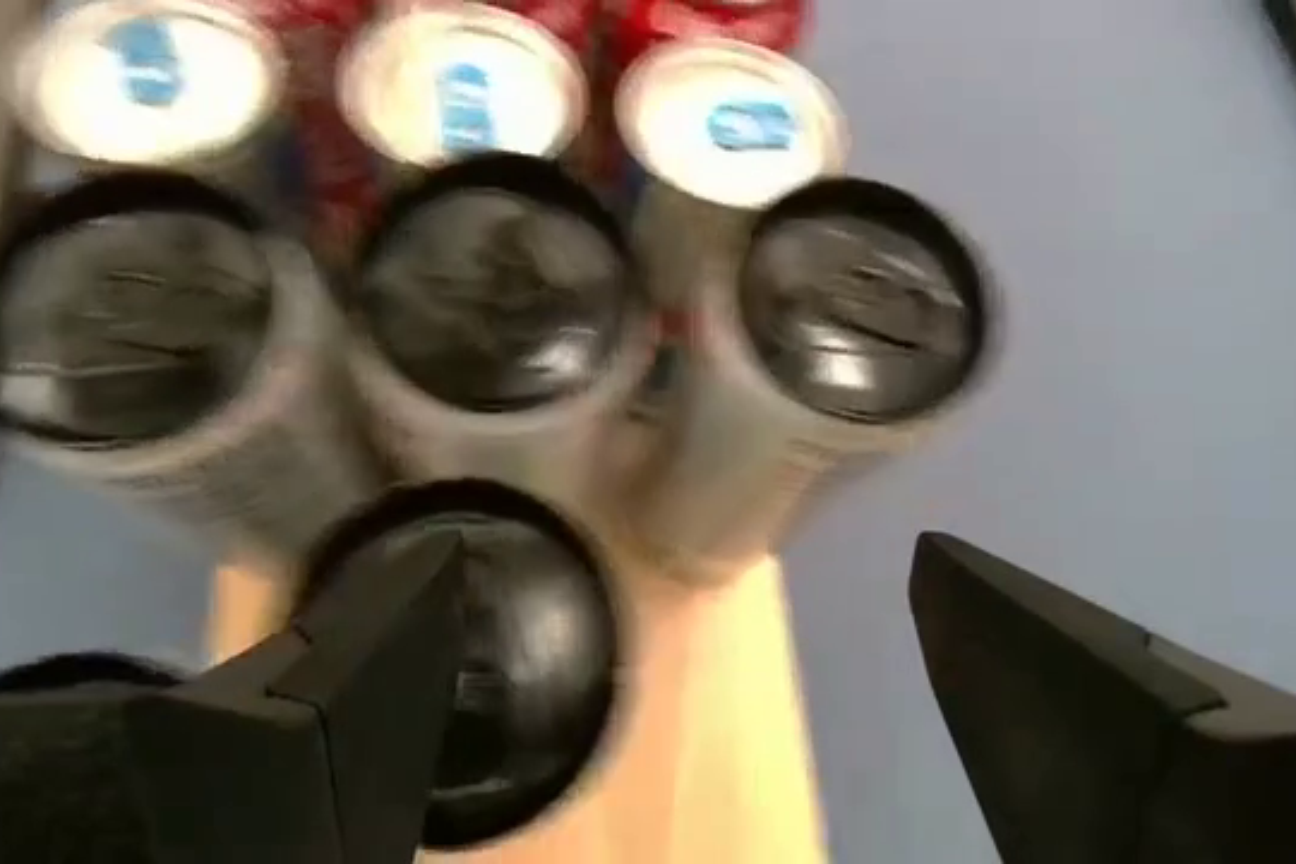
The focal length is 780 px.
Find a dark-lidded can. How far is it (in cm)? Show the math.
Position in the image: (843, 337)
Endpoints: (704, 295), (865, 456)
Apparent size = sqrt((865 - 704)^2 + (456 - 295)^2) = 228 px
Real size ≈ 4.6 cm
Depth = focal length * real size / apparent size = 780 * 4.6 / 228 = 15.7 cm
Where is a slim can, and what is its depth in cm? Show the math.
Position in the image: (498, 303)
Endpoints: (345, 286), (648, 363)
Apparent size = sqrt((648 - 345)^2 + (363 - 286)^2) = 313 px
Real size ≈ 5.7 cm
Depth = focal length * real size / apparent size = 780 * 5.7 / 313 = 14.2 cm
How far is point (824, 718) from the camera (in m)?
0.318
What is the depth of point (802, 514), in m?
0.207
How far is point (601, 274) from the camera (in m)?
0.149
